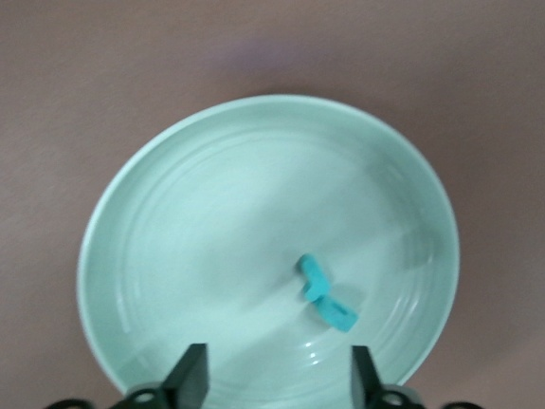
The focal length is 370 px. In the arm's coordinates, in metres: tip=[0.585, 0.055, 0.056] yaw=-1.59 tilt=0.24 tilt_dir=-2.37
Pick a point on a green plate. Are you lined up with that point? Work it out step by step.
Green plate: pixel (172, 199)
Spot straight below the gripper: (270, 305)
Offset right in the picture: about -0.048 m
Offset up in the picture: about 0.066 m
Picture right, in the arm's axes = (cos(yaw), sin(yaw)) = (cos(-1.59), sin(-1.59)) = (-0.019, -1.000)
Picture up, in the arm's axes = (-sin(yaw), cos(yaw)) = (1.000, -0.019)
Move = offset right * picture right + offset up * picture up = -0.048 * (-0.019, -1.000) + 0.066 * (1.000, -0.019) = (0.067, 0.047) m
Target = tip + move = (0.585, 0.055) + (0.067, 0.047) = (0.652, 0.102) m
Length of the move = sqrt(0.067^2 + 0.047^2) = 0.082 m
Lined up (within 0.02 m)? 0.082 >= 0.02, so no
